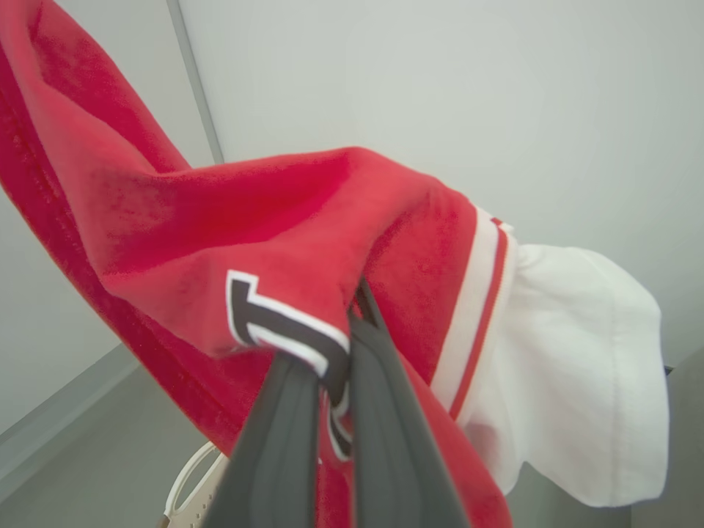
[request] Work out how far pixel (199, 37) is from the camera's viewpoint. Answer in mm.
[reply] 854 mm.
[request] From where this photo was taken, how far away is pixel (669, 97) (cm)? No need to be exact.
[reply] Somewhere near 49 cm.
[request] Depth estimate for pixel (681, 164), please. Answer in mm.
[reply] Roughly 516 mm.
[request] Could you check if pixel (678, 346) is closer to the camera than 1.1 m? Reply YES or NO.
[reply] YES
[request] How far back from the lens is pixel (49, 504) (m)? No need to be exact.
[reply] Close to 0.49 m.
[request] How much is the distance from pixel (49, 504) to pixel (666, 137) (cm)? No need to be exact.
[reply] Just about 104 cm.
